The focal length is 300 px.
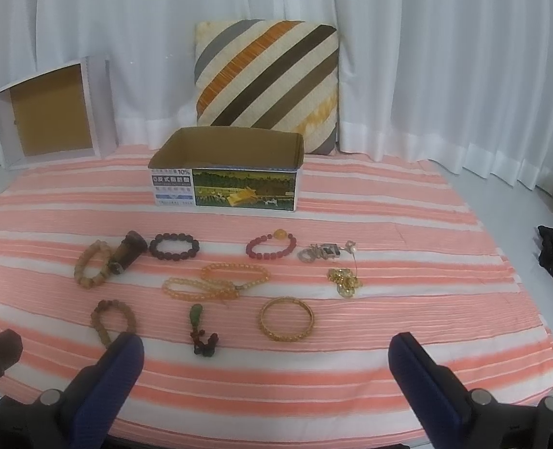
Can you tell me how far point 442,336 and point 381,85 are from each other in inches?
24.42

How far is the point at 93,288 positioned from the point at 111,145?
588 millimetres

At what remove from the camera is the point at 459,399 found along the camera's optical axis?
0.059 m

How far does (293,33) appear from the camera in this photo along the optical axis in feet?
2.145

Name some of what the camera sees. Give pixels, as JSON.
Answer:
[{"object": "gold bangle", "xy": [285, 317]}]

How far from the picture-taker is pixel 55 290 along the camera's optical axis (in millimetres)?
335

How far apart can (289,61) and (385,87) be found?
0.826 ft

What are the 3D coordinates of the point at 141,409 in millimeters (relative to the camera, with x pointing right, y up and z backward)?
(-130, -177, -224)

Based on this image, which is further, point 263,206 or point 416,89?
point 416,89

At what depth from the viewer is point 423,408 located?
70mm

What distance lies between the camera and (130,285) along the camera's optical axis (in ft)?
1.186

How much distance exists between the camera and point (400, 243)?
479mm

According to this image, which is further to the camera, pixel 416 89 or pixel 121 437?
pixel 416 89

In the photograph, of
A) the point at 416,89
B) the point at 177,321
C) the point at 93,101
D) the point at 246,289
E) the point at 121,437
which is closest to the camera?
the point at 121,437

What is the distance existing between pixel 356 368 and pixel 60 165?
92.3 centimetres

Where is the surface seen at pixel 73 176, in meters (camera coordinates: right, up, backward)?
(-0.537, 0.139, -0.648)

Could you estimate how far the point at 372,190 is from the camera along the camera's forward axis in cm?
63.7

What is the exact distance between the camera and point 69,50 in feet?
2.076
